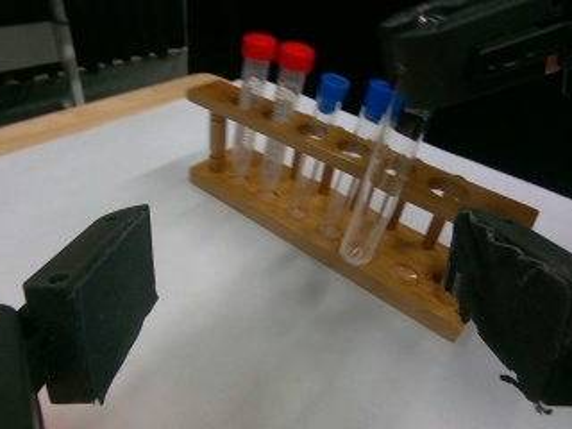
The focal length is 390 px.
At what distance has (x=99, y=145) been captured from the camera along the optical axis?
37.1 centimetres

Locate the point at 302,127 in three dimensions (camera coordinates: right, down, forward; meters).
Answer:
(0.011, -0.059, 0.264)

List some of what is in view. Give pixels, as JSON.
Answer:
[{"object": "wooden rack", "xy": [333, 242]}]

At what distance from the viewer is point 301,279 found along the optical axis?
0.880 ft

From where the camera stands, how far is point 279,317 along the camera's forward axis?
24.2 cm

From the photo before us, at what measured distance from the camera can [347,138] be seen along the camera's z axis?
25.5 cm

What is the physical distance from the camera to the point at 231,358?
0.706 feet

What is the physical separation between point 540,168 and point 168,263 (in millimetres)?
796

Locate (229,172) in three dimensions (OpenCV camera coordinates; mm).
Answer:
(-49, -36, 335)

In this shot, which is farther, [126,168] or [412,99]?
[126,168]

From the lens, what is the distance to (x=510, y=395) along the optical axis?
22.2 cm

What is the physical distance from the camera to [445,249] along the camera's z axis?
29.0cm

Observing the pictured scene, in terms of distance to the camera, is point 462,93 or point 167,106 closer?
point 462,93

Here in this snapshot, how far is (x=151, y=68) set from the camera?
86.58 inches

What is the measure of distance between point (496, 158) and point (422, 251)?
2.209 feet

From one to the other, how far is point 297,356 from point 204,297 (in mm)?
69

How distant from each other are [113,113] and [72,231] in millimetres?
244

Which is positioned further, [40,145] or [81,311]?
[40,145]
